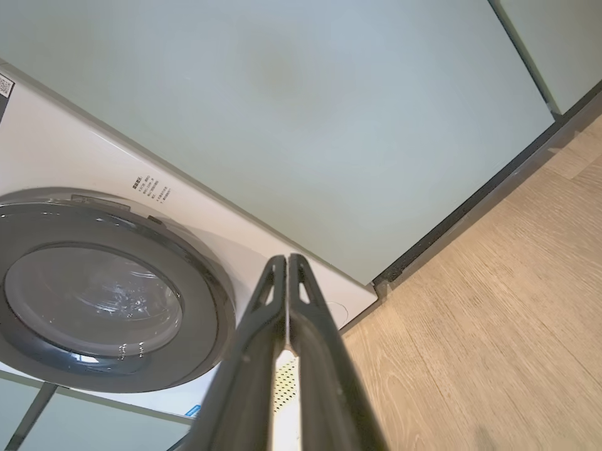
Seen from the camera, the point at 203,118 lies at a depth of 0.373 metres.
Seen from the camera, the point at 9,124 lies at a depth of 0.331 metres.
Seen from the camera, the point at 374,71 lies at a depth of 0.385 metres.
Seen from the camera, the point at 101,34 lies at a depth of 0.305 metres.
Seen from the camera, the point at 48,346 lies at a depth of 0.549 metres.
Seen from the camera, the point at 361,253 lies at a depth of 0.551 metres.
